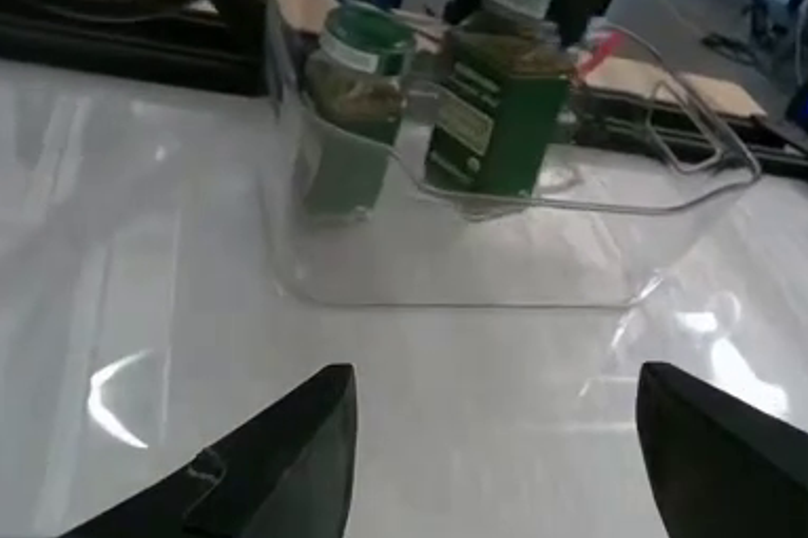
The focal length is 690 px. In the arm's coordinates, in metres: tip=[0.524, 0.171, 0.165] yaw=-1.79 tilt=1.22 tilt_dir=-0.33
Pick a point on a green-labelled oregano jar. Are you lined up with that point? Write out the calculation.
Green-labelled oregano jar: at (501, 98)
Spot straight below the gripper: below the picture
Gap right in the picture ≈ 0.024 m
Gap up in the picture ≈ 0.200 m
Picture right, in the arm's axes = (cos(yaw), sin(yaw)) = (cos(-1.79), sin(-1.79)) = (-0.217, -0.976)
Picture up, in the arm's axes = (-sin(yaw), cos(yaw)) = (0.976, -0.217)
Move = gap right * picture right + gap up * picture up = 0.024 * (-0.217, -0.976) + 0.200 * (0.976, -0.217) = (0.190, -0.067) m
Goal = tip + move = (0.524, 0.171) + (0.190, -0.067) = (0.714, 0.104) m
Length of the move = sqrt(0.190^2 + (-0.067)^2) = 0.201 m
Lined up (within 0.02 m)? 0.201 >= 0.02, so no
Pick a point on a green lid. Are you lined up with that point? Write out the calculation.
Green lid: at (370, 34)
Spot straight below the gripper: below the picture
Gap right in the picture ≈ -0.034 m
Gap up in the picture ≈ 0.243 m
Picture right, in the arm's axes = (cos(yaw), sin(yaw)) = (cos(-1.79), sin(-1.79)) = (-0.217, -0.976)
Picture up, in the arm's axes = (-sin(yaw), cos(yaw)) = (0.976, -0.217)
Move = gap right * picture right + gap up * picture up = -0.034 * (-0.217, -0.976) + 0.243 * (0.976, -0.217) = (0.245, -0.020) m
Goal = tip + move = (0.524, 0.171) + (0.245, -0.020) = (0.769, 0.151) m
Length of the move = sqrt(0.245^2 + (-0.020)^2) = 0.246 m
Lined up (within 0.02 m)? 0.246 >= 0.02, so no
